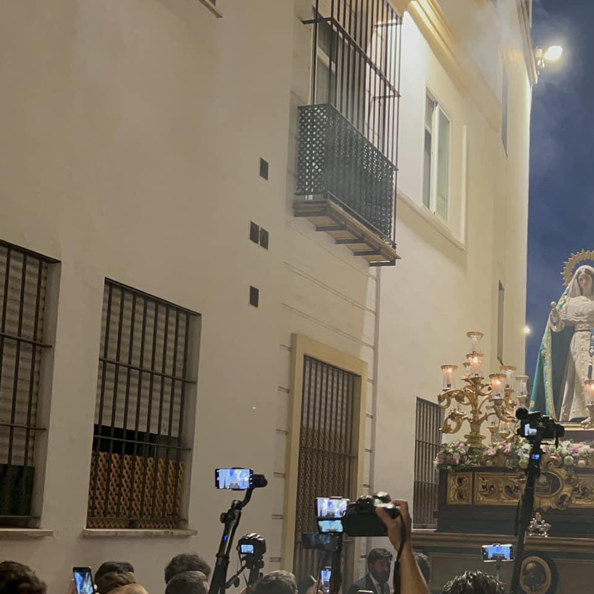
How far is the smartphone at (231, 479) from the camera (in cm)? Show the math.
Opposite edges: (214, 478), (251, 479)
Physical span parallel to the image plane ≈ 18.5 cm
Span in pixels = sqrt((251 - 214)^2 + (479 - 478)^2) = 37 px
Focal length ≈ 1100 px
Depth = focal length * physical span / span in pixels = 1100 * 18.5 / 37 = 550.0 cm
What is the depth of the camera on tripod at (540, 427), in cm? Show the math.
Opposite edges: (515, 416), (564, 432)
Physical span parallel to the image plane ≈ 24.7 cm
Span in pixels = sqrt((564 - 515)^2 + (432 - 416)^2) = 52 px
Depth = focal length * physical span / span in pixels = 1100 * 24.7 / 52 = 522.5 cm
